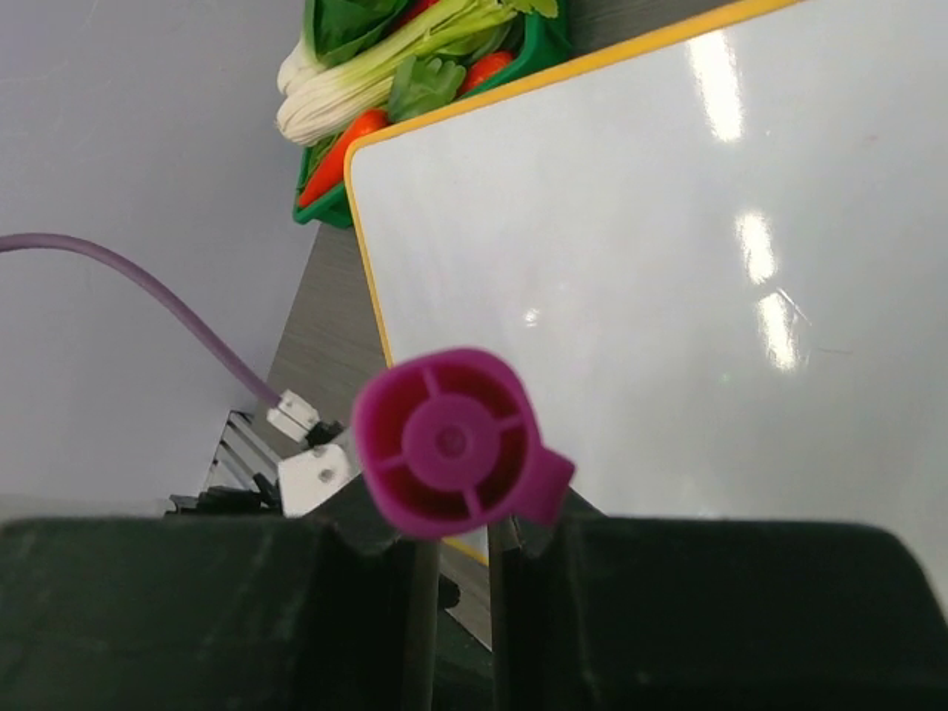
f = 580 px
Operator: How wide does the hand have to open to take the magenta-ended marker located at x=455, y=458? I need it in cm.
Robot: about 2.0 cm
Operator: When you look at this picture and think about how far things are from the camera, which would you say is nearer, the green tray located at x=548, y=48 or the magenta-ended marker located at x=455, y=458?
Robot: the magenta-ended marker
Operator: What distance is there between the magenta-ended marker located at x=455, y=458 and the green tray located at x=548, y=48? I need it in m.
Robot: about 0.463 m
